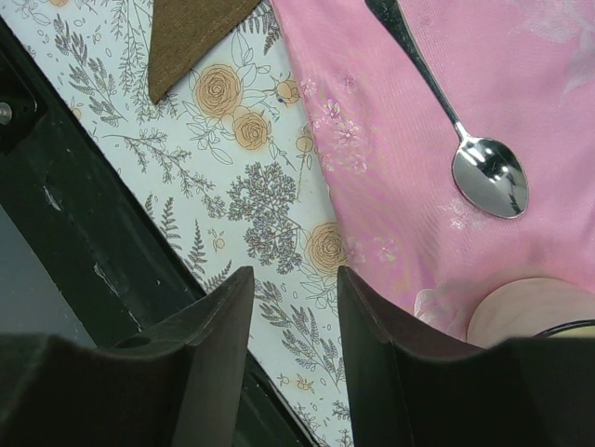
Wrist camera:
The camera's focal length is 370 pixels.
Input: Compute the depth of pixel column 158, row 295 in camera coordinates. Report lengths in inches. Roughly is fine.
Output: about 12 inches
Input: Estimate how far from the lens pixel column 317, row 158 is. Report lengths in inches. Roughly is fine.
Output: about 10 inches
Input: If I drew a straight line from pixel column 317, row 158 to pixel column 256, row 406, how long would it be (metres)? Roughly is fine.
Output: about 0.21 metres
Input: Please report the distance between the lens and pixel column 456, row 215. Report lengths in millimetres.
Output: about 229 millimetres
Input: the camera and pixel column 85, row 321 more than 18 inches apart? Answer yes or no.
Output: no
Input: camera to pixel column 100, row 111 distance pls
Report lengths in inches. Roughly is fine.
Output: about 12 inches
